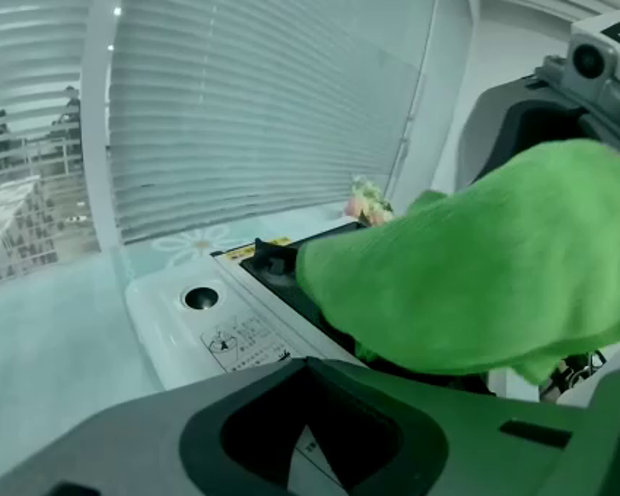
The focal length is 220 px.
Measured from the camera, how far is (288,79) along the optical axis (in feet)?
1.30

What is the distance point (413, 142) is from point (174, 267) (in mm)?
1237

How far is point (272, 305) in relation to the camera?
0.496 ft

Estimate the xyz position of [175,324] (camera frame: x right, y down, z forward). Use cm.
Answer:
(-8.1, 4.7, 11.6)

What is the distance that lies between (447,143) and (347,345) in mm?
2053

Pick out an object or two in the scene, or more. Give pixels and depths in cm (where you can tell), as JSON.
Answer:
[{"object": "cloth", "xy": [496, 266]}, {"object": "stove", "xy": [206, 315], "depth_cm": 12.9}]

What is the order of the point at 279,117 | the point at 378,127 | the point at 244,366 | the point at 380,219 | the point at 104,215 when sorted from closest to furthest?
the point at 244,366 → the point at 104,215 → the point at 279,117 → the point at 380,219 → the point at 378,127

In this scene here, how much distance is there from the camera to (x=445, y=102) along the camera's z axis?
1.21 m

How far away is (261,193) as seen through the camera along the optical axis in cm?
50.0

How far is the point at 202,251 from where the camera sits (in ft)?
1.08

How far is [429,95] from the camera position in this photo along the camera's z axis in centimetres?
96.2

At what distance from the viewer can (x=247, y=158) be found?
1.398 ft

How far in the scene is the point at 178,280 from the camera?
15.0cm

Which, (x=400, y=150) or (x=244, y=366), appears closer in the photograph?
(x=244, y=366)

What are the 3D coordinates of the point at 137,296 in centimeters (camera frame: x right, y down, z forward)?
(-12.1, 3.4, 12.8)

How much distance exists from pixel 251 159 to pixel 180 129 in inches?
6.34

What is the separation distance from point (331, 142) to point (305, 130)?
0.390 ft

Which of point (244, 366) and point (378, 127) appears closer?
point (244, 366)
